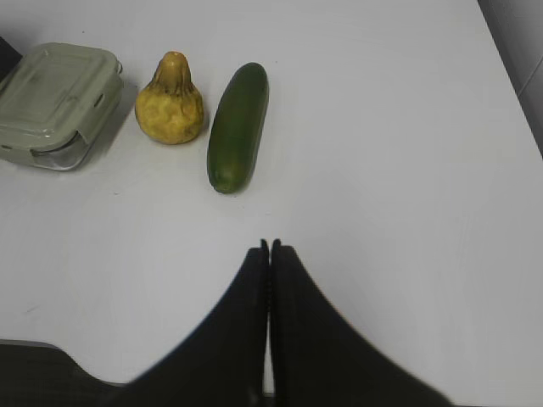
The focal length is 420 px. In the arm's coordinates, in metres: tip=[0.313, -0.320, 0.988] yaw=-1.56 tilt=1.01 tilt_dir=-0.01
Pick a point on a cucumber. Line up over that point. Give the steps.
Cucumber: pixel (237, 127)
Going straight down, the gripper lands at: (258, 389)
Error right in the picture ≈ -0.021 m
Error up in the picture ≈ 0.228 m
Picture right, in the arm's axes = (cos(yaw), sin(yaw)) = (cos(-1.56), sin(-1.56)) = (0.011, -1.000)
Picture up, in the arm's axes = (-sin(yaw), cos(yaw)) = (1.000, 0.011)
Move = error right · picture right + error up · picture up = -0.021 · (0.011, -1.000) + 0.228 · (1.000, 0.011) = (0.228, 0.024) m
Goal = tip + move = (0.313, -0.320) + (0.228, 0.024) = (0.541, -0.296) m
Length of the move = √(0.228² + 0.024²) = 0.229 m
Lined up before moving (within 0.02 m)? 0.229 ≥ 0.02, so no
